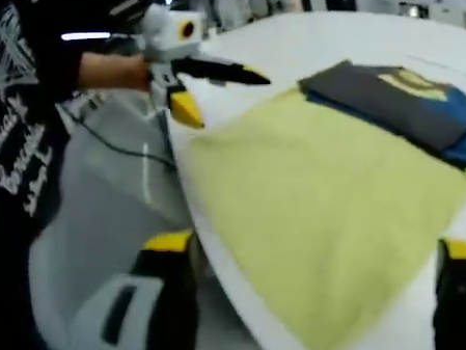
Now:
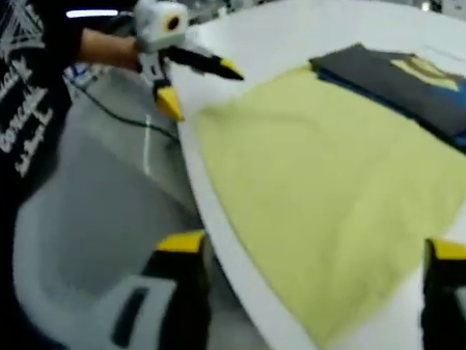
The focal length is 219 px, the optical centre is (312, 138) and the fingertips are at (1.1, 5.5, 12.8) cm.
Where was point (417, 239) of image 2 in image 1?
[408, 256]
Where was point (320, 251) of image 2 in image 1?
[314, 272]
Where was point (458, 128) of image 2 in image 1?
[447, 140]
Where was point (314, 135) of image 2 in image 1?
[304, 159]
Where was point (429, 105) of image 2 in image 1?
[416, 119]
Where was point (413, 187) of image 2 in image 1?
[402, 205]
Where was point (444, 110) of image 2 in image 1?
[432, 123]
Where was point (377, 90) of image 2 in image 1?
[364, 108]
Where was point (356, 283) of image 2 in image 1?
[350, 301]
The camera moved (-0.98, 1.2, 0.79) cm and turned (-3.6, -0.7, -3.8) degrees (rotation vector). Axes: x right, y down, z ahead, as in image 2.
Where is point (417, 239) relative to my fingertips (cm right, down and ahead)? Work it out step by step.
Same point in image 1: (408, 256)
Lens distortion: too large to triangulate
Depth ≈ 15.2 cm
Right of the camera ≈ 8.7 cm
Down from the camera ≈ 8.3 cm
Offset = (right, down, depth) - fingertips = (8.7, 8.3, 15.2) - (1.1, 5.5, 12.8) = (7.6, 2.8, 2.4) cm
Is that point where the fingertips would close? no
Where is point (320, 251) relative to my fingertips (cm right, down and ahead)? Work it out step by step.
Same point in image 1: (314, 272)
Lens distortion: too large to triangulate
Depth ≈ 15.8 cm
Right of the camera ≈ 0.6 cm
Down from the camera ≈ 9.0 cm
Offset = (right, down, depth) - fingertips = (0.6, 9.0, 15.8) - (1.1, 5.5, 12.8) = (-0.5, 3.5, 3.0) cm
Is that point where the fingertips would close? no
